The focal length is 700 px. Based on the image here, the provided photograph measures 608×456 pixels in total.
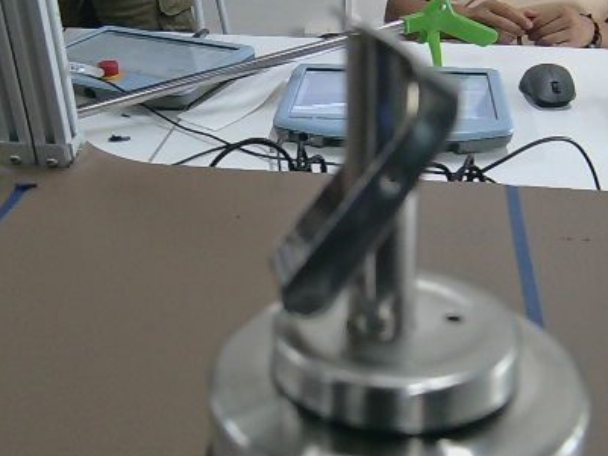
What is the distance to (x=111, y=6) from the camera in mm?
1582

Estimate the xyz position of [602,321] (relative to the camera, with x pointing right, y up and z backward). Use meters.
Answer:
(0.188, -0.059, -0.439)

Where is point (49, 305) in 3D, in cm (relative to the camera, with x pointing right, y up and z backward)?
(-16.5, -5.0, -45.6)

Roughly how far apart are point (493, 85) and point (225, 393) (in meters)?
0.860

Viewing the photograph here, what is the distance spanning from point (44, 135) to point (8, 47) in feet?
0.248

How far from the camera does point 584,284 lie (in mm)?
472

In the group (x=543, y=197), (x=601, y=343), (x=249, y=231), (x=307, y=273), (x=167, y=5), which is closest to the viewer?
(x=307, y=273)

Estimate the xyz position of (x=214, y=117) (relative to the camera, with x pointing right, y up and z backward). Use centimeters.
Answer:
(-12.1, 15.0, -95.5)

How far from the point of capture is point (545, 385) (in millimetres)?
186

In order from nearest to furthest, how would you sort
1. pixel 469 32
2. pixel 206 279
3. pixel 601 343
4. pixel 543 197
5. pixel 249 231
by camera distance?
pixel 601 343, pixel 206 279, pixel 249 231, pixel 543 197, pixel 469 32

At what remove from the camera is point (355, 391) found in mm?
167

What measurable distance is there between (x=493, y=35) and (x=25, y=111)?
74.5 cm

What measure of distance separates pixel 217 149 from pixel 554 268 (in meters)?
0.494

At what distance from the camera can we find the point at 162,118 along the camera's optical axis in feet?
3.119

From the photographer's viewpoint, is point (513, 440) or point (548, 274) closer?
point (513, 440)

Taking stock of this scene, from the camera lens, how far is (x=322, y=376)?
17.1 cm

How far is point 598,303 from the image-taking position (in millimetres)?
453

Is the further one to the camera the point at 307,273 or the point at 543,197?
the point at 543,197

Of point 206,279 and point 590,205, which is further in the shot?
point 590,205

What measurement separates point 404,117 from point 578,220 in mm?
425

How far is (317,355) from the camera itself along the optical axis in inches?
6.90

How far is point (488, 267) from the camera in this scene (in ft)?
1.602

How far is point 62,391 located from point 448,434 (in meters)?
0.283
